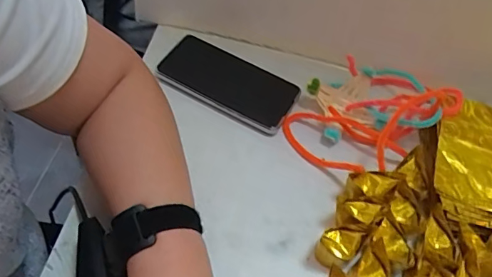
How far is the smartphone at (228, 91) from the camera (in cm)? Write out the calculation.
Opposite edges: (168, 52), (289, 112)
Physical size across the view ~ 15.8 cm
Size in the image = sqrt((289 - 168)**2 + (112 - 52)**2) = 135 px
Focal length ~ 460 px
Distance from the camera = focal length * physical size / size in the image = 460 * 15.8 / 135 = 53.8 cm
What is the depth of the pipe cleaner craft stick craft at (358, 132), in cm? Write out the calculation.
Opposite edges: (282, 130), (462, 94)
Physical size across the view ~ 20.7 cm
Size in the image = sqrt((462 - 282)**2 + (130 - 94)**2) = 184 px
Distance from the camera = focal length * physical size / size in the image = 460 * 20.7 / 184 = 51.8 cm
